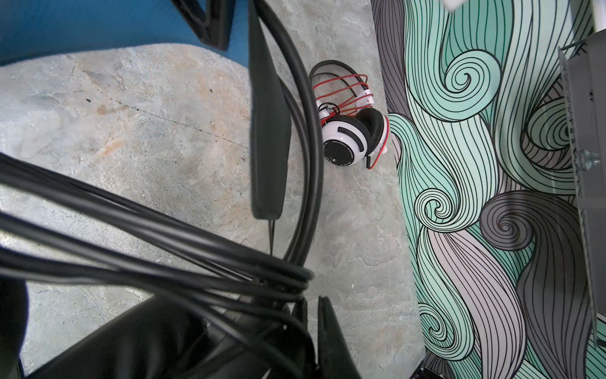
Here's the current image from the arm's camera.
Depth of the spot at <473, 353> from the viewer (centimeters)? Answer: 56.0
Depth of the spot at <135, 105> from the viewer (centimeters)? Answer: 27.6
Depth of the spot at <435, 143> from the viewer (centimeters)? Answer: 56.4
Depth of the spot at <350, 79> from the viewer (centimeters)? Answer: 53.4
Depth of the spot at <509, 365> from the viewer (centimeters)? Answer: 50.2
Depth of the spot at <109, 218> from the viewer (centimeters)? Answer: 7.4
